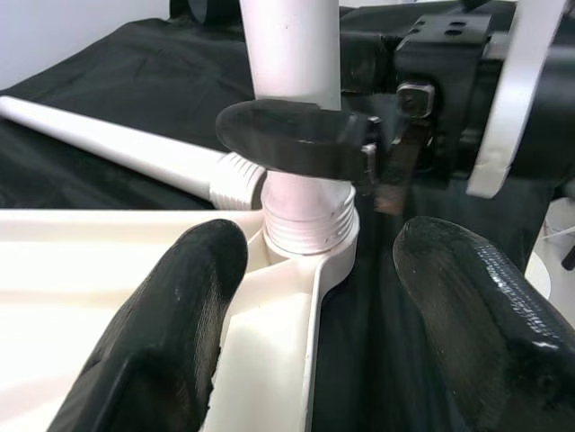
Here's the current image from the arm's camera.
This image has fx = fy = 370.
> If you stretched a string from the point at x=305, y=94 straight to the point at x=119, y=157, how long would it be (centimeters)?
22.0cm.
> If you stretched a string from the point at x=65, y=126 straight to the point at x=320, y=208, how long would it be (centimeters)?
28.8cm.
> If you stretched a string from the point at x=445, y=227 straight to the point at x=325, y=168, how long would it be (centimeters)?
5.1cm.
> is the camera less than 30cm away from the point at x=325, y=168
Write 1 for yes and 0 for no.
1
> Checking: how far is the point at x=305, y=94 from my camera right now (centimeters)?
13.9cm.
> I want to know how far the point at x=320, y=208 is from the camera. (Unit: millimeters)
182mm.
